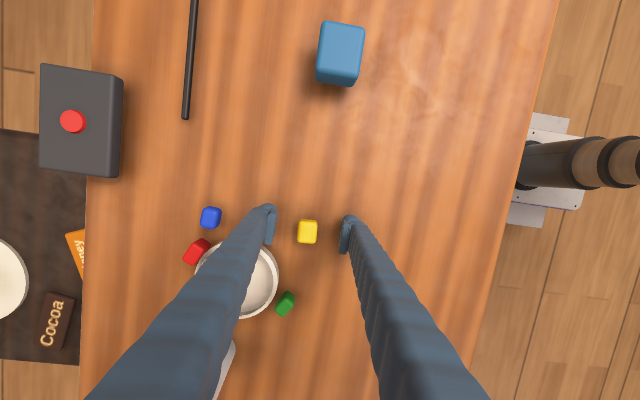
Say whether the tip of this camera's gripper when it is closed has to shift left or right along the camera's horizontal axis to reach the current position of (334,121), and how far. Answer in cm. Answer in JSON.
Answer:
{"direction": "right", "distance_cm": 3.5}

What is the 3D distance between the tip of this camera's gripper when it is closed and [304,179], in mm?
65

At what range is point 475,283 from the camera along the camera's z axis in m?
0.340

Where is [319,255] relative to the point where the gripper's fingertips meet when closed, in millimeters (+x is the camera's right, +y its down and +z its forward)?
(15, 42, 23)

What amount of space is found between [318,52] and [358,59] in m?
0.044

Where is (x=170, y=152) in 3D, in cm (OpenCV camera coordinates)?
(-19.5, -6.2, 29.7)

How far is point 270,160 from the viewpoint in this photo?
305mm

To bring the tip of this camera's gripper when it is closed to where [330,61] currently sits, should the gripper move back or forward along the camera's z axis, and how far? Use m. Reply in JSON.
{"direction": "back", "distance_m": 0.052}

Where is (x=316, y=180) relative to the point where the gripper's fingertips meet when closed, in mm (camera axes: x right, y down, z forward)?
(11, -63, 11)

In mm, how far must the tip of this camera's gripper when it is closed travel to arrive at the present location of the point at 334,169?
86

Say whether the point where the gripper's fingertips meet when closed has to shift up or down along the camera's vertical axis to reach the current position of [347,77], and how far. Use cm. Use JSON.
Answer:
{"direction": "up", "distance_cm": 17.3}

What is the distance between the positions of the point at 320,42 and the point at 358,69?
50 millimetres

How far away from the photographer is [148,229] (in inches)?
12.10

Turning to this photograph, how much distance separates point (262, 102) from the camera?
0.296m

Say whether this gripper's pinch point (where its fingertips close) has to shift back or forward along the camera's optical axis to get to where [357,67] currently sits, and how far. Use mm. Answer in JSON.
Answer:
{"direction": "back", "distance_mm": 50}

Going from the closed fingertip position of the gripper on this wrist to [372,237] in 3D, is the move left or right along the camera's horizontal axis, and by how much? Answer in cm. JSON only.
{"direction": "right", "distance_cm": 6.9}

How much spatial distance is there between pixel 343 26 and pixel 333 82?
5.4cm

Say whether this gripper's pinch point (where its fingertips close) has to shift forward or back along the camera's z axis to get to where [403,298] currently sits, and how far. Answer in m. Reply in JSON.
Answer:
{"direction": "back", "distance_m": 0.186}

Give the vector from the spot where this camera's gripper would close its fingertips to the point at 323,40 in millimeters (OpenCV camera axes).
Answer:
(19, -208, -55)

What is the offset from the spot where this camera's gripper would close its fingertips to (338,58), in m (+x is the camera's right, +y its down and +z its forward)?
(0.036, -0.190, -0.052)
